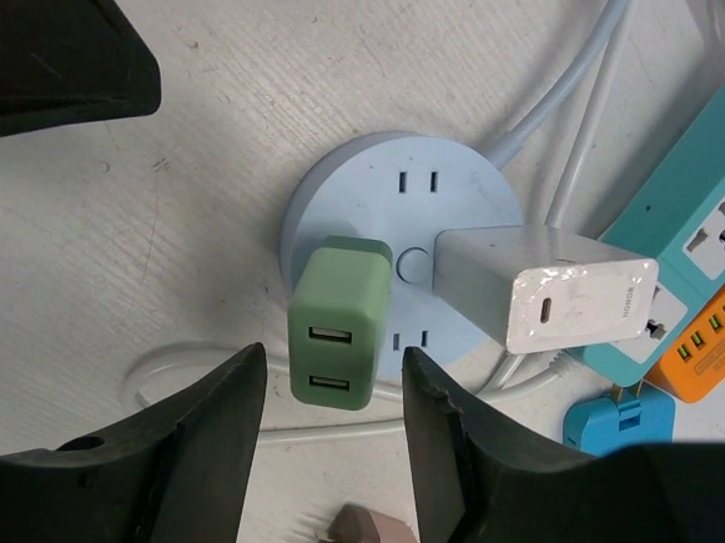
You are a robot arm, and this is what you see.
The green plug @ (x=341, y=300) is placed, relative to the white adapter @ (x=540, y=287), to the left in this shot.
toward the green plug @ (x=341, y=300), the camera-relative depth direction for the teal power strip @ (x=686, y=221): closer
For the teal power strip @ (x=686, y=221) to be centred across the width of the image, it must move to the left.
